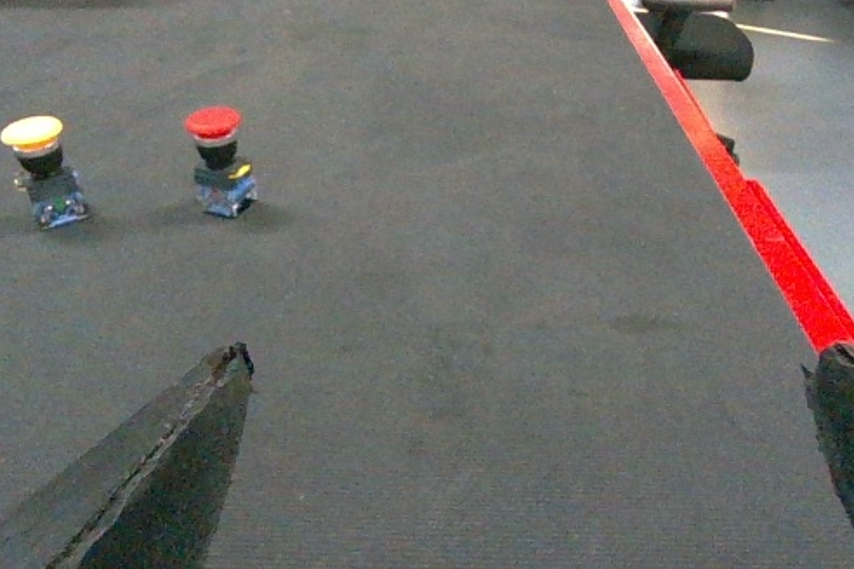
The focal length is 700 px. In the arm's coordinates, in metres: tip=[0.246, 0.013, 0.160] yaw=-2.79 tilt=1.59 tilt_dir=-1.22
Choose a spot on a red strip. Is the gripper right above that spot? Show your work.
Red strip: at (827, 323)
Spot straight below the gripper: below the picture
Gap right in the picture ~ 0.221 m
Gap up in the picture ~ 0.280 m
Picture right, in the arm's axes = (cos(yaw), sin(yaw)) = (cos(-2.79), sin(-2.79)) = (-0.939, -0.344)
Picture up, in the arm's axes = (-sin(yaw), cos(yaw)) = (0.344, -0.939)
Move = gap right * picture right + gap up * picture up = 0.221 * (-0.939, -0.344) + 0.280 * (0.344, -0.939) = (-0.111, -0.339) m
New position = tip + move = (0.246, 0.013) + (-0.111, -0.339) = (0.135, -0.326) m
Length of the move = sqrt((-0.111)**2 + (-0.339)**2) = 0.357 m
Lined up (within 0.02 m)? 0.357 >= 0.02, so no
